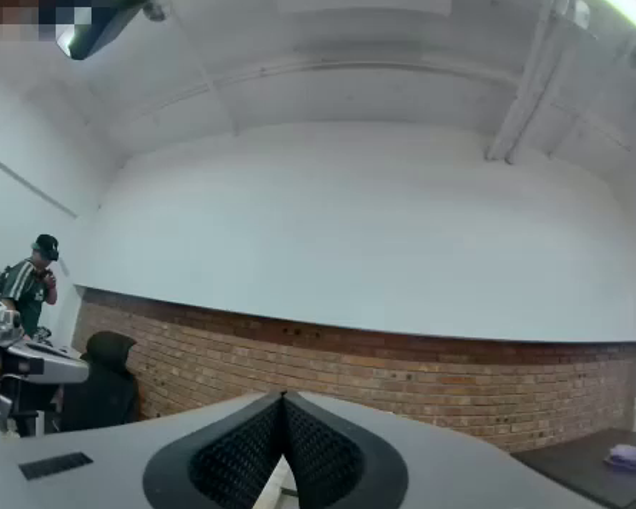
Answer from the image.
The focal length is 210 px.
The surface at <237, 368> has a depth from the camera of 1.16m.
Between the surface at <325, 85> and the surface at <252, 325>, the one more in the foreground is the surface at <252, 325>.
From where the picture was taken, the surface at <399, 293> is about 1.16m away.
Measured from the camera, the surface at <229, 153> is 1.80m away.
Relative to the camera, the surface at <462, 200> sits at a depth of 1.41m.
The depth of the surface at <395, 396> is 1.04m.
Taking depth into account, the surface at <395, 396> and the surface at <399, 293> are 0.58m apart.
